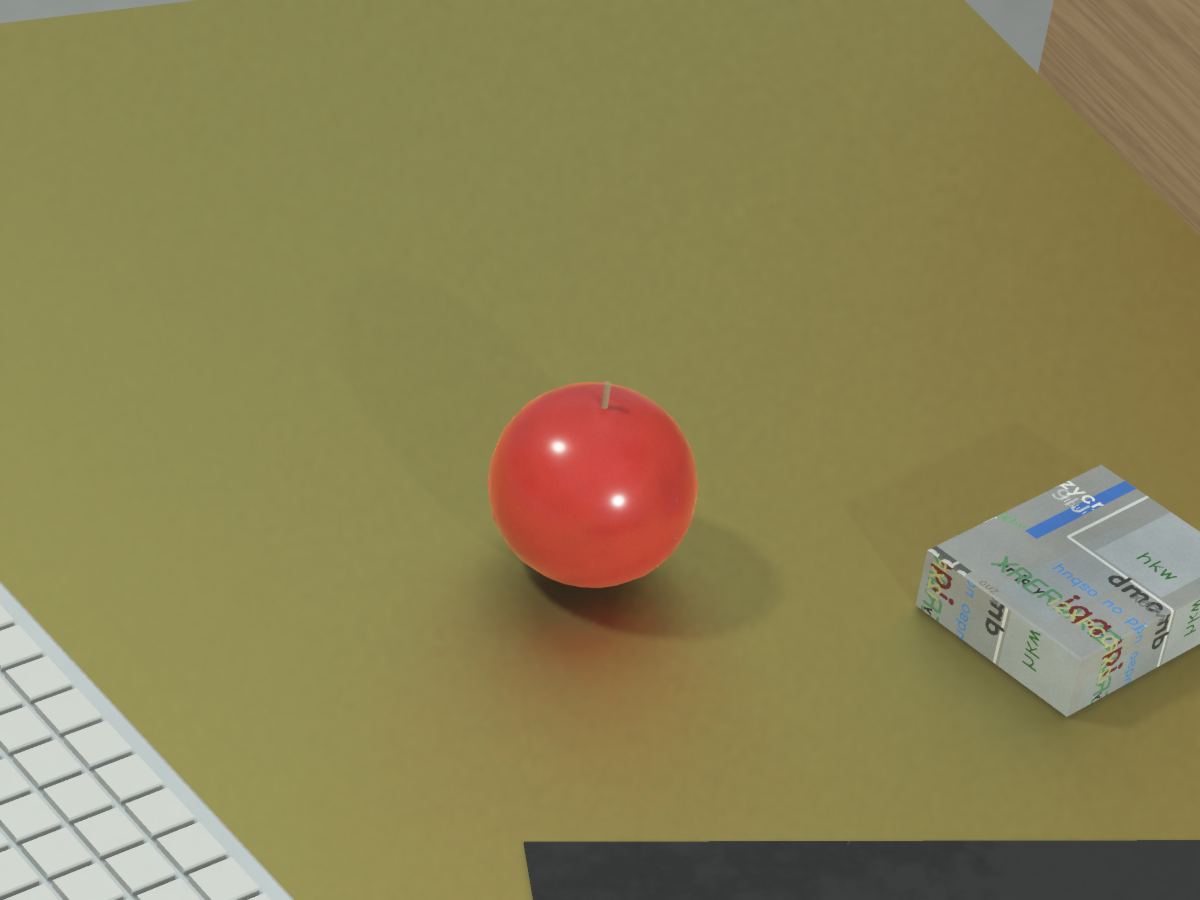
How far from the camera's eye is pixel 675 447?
129.3 centimetres

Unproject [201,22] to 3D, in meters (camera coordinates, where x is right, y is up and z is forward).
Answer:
(-0.176, 0.189, 1.611)

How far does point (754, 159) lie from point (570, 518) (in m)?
0.34

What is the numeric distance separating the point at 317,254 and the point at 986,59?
14.33 inches

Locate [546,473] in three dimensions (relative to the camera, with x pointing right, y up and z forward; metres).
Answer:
(-0.019, -0.008, 1.278)

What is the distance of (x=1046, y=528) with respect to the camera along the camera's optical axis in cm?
133.5

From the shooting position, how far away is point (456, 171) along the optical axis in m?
1.54

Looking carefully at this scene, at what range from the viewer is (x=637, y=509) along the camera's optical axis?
1278 millimetres

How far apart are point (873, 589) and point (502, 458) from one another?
15.0 cm

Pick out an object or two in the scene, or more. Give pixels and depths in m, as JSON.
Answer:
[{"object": "box", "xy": [1071, 588], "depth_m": 1.308}]

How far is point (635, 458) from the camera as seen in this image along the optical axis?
4.195 ft

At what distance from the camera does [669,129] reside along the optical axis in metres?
1.58

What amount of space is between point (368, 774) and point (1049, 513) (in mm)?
284

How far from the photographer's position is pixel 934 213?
155.5 cm

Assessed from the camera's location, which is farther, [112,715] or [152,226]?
[152,226]

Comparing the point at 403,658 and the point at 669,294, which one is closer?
the point at 403,658

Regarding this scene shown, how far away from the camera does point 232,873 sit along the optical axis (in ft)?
3.78

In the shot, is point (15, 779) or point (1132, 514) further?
point (1132, 514)
